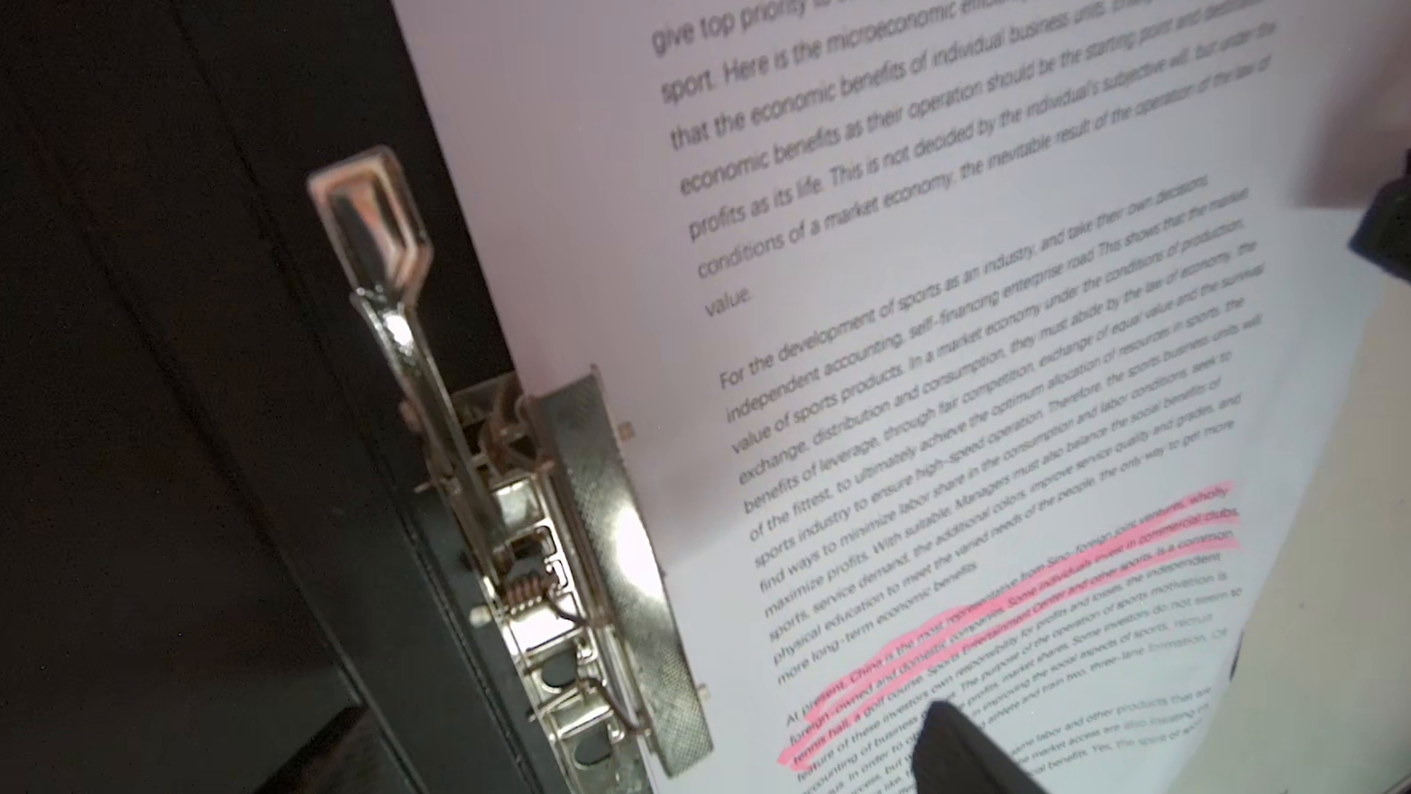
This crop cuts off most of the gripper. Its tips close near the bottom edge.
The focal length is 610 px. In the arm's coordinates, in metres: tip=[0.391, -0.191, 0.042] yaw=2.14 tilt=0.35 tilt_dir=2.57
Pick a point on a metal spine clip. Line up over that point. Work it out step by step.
Metal spine clip: at (602, 572)
Spot straight below the gripper: (607, 694)
Error right in the image: about -0.003 m
Error up in the image: about 0.028 m
Image right, in the arm's axes = (cos(yaw), sin(yaw)) = (cos(2.14), sin(2.14)) = (-0.539, 0.842)
Image up, in the arm's axes = (-sin(yaw), cos(yaw)) = (-0.842, -0.539)
Move = error right * image right + error up * image up = -0.003 * (-0.539, 0.842) + 0.028 * (-0.842, -0.539) = (-0.022, -0.018) m
New position = tip + move = (0.391, -0.191) + (-0.022, -0.018) = (0.369, -0.209) m
Distance to move = sqrt((-0.022)^2 + (-0.018)^2) = 0.028 m
Already lined up (within 0.02 m)? 0.028 >= 0.02, so no
